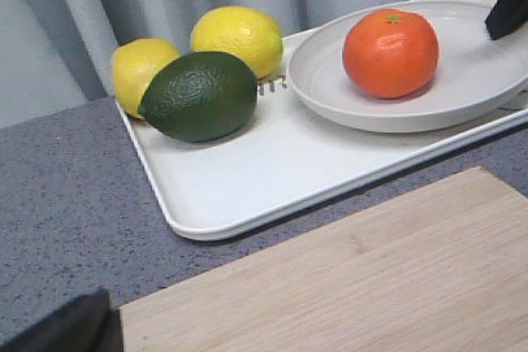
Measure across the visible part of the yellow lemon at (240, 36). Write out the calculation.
Real size ≈ 7.6 cm
Edges: (199, 19), (282, 54)
Apparent size = sqrt((282 - 199)^2 + (54 - 19)^2) = 90 px
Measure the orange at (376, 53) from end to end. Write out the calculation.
Real size ≈ 7.2 cm
Edges: (342, 53), (437, 53)
Apparent size = 437 - 342 = 95 px
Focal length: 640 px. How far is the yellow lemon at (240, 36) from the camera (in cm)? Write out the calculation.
Depth = focal length * real size / apparent size = 640 * 7.6 / 90 = 54.0 cm
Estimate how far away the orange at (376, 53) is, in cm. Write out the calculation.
Depth = focal length * real size / apparent size = 640 * 7.2 / 95 = 48.5 cm
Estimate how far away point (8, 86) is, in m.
0.552
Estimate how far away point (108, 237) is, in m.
0.405
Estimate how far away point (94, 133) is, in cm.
53.0
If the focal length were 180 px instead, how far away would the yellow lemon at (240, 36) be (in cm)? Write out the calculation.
Depth = focal length * real size / apparent size = 180 * 7.6 / 90 = 15.2 cm
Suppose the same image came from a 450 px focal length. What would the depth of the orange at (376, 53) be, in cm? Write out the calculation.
Depth = focal length * real size / apparent size = 450 * 7.2 / 95 = 34.1 cm
